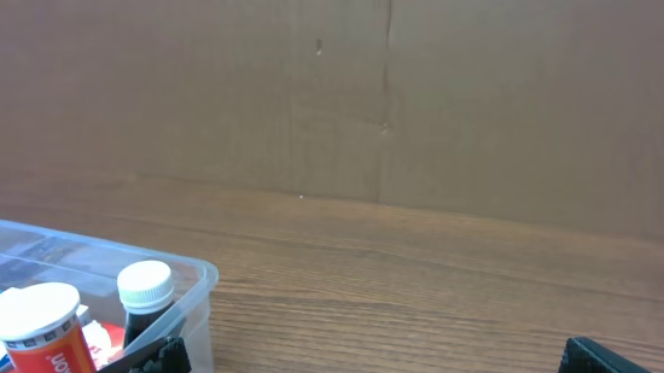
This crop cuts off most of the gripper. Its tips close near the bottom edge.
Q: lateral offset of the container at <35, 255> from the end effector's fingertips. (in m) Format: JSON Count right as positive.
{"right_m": -0.283}
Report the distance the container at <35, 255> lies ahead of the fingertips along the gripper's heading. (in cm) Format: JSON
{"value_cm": 21.1}
